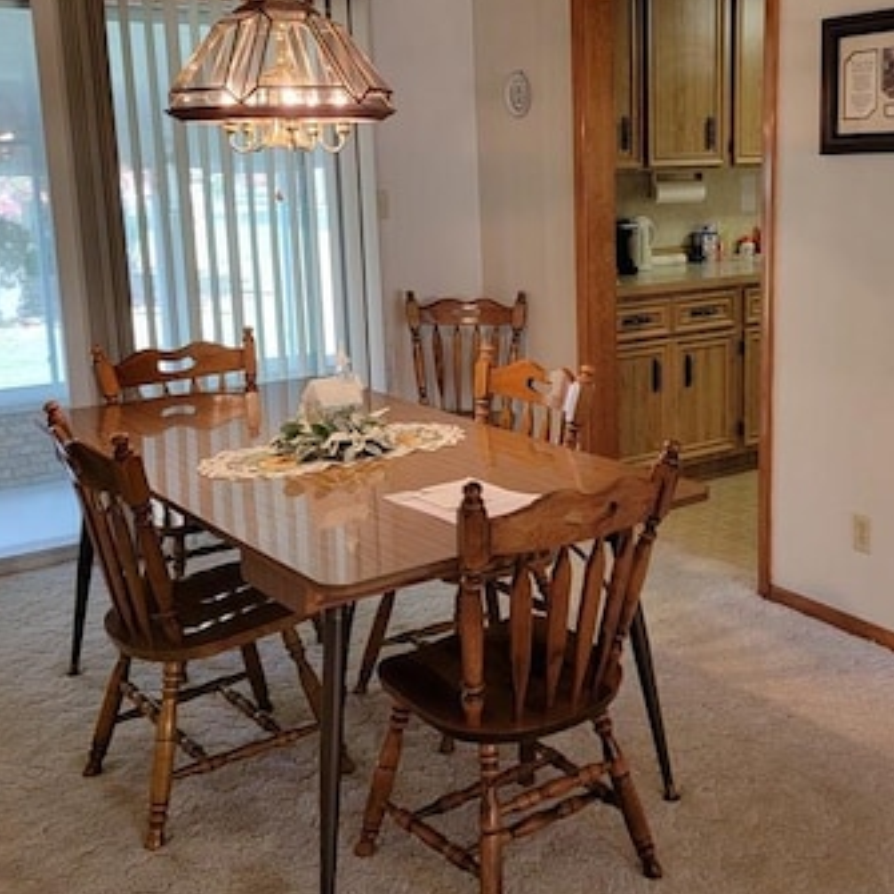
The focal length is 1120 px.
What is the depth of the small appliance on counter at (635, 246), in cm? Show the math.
Endpoints: (634, 216), (634, 276)
Actual span ≈ 28.0 cm
Apparent span = 276 − 216 = 60 px
Depth = focal length × actual span / apparent span = 1120 × 28.0 / 60 = 522.7 cm
